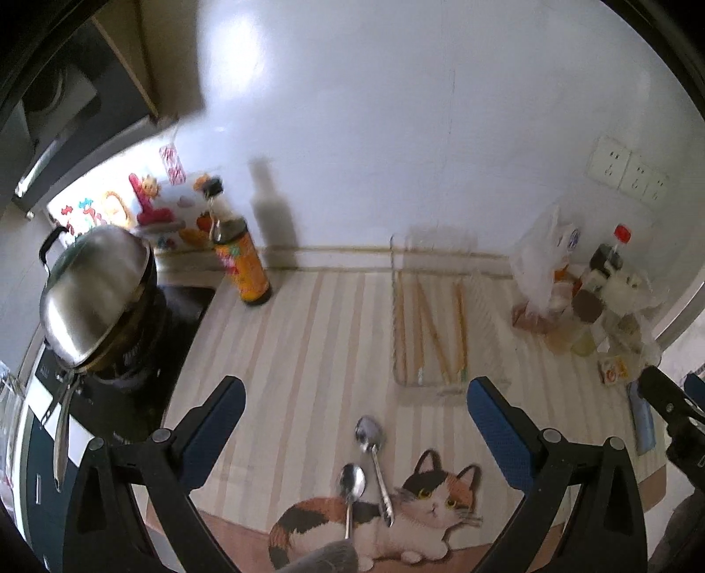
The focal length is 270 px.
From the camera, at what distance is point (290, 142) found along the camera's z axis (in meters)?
0.347

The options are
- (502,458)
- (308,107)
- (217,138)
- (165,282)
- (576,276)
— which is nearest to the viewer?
(502,458)

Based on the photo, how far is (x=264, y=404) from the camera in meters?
0.370

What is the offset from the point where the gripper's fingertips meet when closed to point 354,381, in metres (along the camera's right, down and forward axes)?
(0.005, 0.082, 0.259)

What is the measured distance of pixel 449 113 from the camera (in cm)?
28.4

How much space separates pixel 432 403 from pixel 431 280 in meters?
0.237

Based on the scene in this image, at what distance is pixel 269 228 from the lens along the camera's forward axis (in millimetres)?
482

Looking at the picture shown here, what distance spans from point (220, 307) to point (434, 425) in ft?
1.429

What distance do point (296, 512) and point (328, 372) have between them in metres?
0.216

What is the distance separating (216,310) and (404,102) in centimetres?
48.5

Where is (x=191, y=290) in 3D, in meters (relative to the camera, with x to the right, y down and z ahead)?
(-0.354, -0.027, 0.524)

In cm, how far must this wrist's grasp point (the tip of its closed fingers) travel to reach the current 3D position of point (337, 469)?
25.7

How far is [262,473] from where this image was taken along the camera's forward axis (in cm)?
30.3

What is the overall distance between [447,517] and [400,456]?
0.113 meters

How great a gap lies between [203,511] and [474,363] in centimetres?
47.4

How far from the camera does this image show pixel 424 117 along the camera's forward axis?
29.7cm

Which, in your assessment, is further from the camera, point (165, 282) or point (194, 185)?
point (165, 282)

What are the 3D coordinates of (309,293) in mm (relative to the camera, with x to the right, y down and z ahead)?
(-78, -17, 500)

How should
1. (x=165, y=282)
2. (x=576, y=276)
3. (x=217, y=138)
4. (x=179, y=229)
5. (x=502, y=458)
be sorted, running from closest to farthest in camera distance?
(x=502, y=458), (x=217, y=138), (x=576, y=276), (x=179, y=229), (x=165, y=282)

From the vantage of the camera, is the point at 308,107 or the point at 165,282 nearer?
the point at 308,107

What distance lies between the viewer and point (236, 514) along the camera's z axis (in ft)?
0.859

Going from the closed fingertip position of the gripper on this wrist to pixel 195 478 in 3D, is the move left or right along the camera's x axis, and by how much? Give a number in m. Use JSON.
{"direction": "left", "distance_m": 0.048}

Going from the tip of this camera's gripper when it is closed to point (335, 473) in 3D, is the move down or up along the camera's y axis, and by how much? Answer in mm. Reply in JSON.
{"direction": "down", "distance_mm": 190}

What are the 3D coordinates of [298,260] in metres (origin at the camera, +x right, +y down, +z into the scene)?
(-0.105, -0.082, 0.526)

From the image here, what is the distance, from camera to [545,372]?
362 mm

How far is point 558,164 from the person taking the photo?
0.969 feet

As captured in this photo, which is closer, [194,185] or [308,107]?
[308,107]
